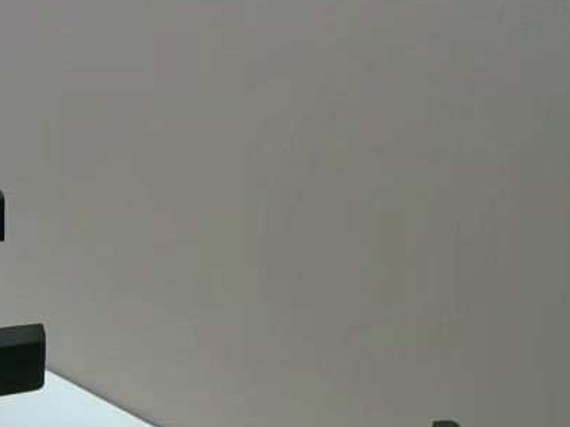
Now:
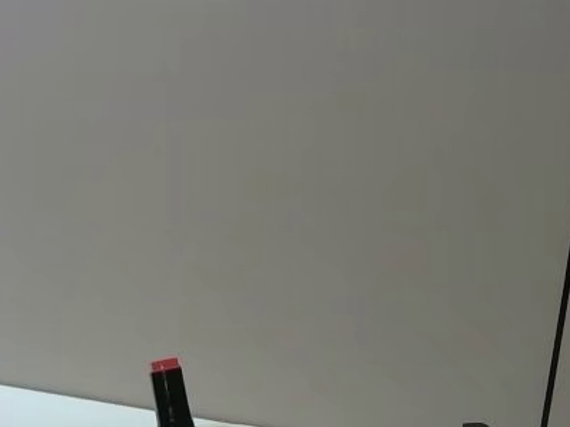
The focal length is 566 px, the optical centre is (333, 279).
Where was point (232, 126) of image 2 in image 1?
[443, 164]
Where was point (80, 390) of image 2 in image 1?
[143, 411]
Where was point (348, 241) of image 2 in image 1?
[547, 347]
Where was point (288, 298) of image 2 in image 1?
[439, 391]
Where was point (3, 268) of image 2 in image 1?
[102, 247]
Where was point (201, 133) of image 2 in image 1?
[398, 162]
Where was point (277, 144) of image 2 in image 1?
[495, 201]
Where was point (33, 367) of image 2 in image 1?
[97, 367]
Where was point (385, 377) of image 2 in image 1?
out of view
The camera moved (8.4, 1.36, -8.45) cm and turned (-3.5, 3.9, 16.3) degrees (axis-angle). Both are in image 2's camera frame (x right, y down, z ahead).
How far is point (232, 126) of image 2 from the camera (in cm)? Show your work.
In image 1: (443, 164)
Lens distortion: small
With the camera's turn undone = (443, 164) rotated by (3.5, -3.9, -16.3) degrees = (364, 108)
Shift in x = 364 - 232 = 132 px
Pixels from centre = 364 - 333 = 31 px
Depth = (focal length * move right - pixels from centre * move ahead) / shift = (566 * 8.4 - 31 * (-8.45)) / 132 = (4754.4 - (-261.95)) / 132 = 5016.35 / 132 = 38.0 cm
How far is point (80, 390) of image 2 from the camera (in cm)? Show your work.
In image 1: (143, 411)
Lens distortion: small
With the camera's turn undone = (143, 411) rotated by (3.5, -3.9, -16.3) degrees = (144, 432)
Shift in x = 144 - 80 = 64 px
Pixels from centre = 144 - 333 = -189 px
Depth = (focal length * move right - pixels from centre * move ahead) / shift = (566 * 8.4 - (-189) * (-8.45)) / 64 = (4754.4 - 1597.05) / 64 = 3157.35 / 64 = 49.3 cm
